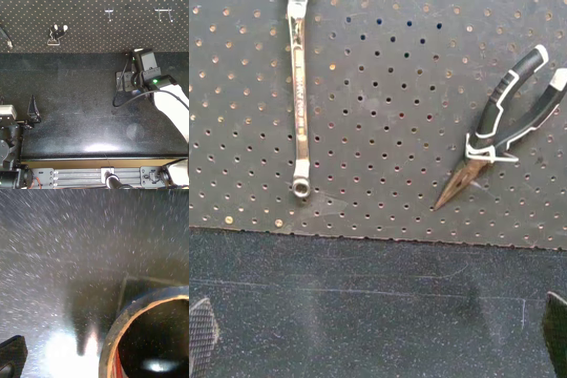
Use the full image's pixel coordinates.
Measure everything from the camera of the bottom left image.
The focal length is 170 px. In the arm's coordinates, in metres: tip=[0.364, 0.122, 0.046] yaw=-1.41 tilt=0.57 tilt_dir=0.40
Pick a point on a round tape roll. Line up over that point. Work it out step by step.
Round tape roll: pixel (160, 296)
Spot straight below the gripper: (107, 337)
Offset right in the picture: about 0.027 m
Offset up in the picture: about 0.025 m
Picture right, in the arm's axes = (cos(yaw), sin(yaw)) = (cos(-1.41), sin(-1.41)) = (0.160, -0.987)
Picture up, in the arm's axes = (-sin(yaw), cos(yaw)) = (0.987, 0.160)
Move = offset right * picture right + offset up * picture up = 0.027 * (0.160, -0.987) + 0.025 * (0.987, 0.160) = (0.029, -0.023) m
New position = tip + move = (0.364, 0.122) + (0.029, -0.023) = (0.393, 0.099) m
Length of the move = sqrt(0.029^2 + (-0.023)^2) = 0.037 m
Lined up already (within 0.02 m)? 0.037 >= 0.02, so no
